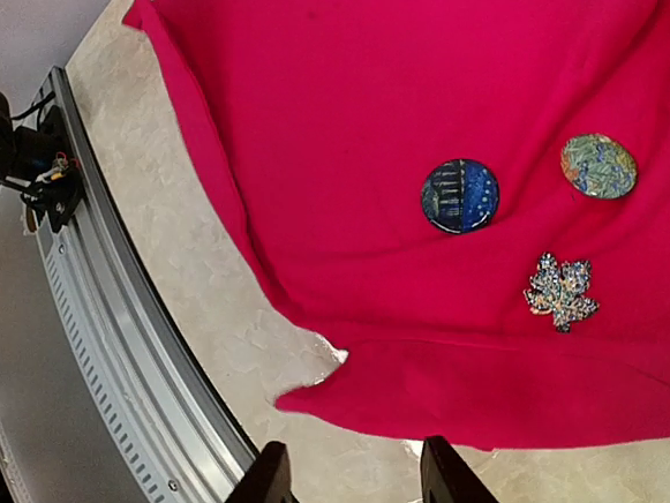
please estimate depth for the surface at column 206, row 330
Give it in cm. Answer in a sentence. The estimated depth of the surface at column 206, row 330 from the camera is 26.8 centimeters.
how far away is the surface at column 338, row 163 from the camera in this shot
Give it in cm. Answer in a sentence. Along the camera's viewing axis, the surface at column 338, row 163 is 23.7 centimeters out.
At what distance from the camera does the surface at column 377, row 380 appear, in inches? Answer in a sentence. From where the picture was taken, the surface at column 377, row 380 is about 8.1 inches away.
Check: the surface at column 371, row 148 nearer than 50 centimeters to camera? yep
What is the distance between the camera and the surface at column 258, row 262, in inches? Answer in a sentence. The depth of the surface at column 258, row 262 is 9.9 inches.
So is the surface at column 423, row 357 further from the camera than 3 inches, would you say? yep
